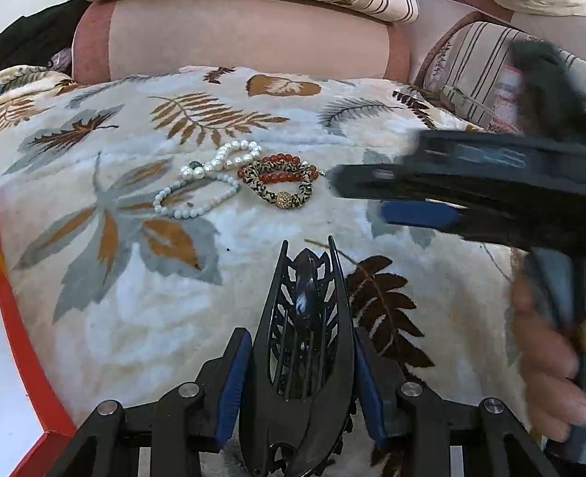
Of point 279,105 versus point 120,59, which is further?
point 120,59

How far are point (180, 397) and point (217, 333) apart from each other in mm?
68

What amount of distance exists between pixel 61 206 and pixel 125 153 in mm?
80

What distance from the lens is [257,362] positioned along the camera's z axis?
102 millimetres

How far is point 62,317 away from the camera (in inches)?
4.59

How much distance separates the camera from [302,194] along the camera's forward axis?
22.7cm

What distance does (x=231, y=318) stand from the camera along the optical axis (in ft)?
0.477

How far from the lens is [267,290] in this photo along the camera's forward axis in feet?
0.535

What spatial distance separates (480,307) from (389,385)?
0.160 metres

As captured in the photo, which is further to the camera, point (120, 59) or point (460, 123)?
point (460, 123)

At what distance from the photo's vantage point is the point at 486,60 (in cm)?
45.7

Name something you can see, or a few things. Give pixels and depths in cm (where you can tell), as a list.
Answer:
- pink cushion (234, 40): 45.8 cm
- leaf-patterned blanket (118, 322): 12.6 cm
- black openwork hair clip (302, 285): 12.5 cm
- leopard-pattern bracelet (280, 188)

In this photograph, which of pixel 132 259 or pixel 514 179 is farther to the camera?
pixel 132 259

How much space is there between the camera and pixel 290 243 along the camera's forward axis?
19.3 centimetres

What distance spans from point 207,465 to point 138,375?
5.4 centimetres

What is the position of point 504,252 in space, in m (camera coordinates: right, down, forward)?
(0.227, 0.010, 0.243)

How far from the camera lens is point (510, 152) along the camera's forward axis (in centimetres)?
7.6

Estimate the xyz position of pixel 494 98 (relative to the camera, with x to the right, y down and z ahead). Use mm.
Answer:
(450, -331, 464)
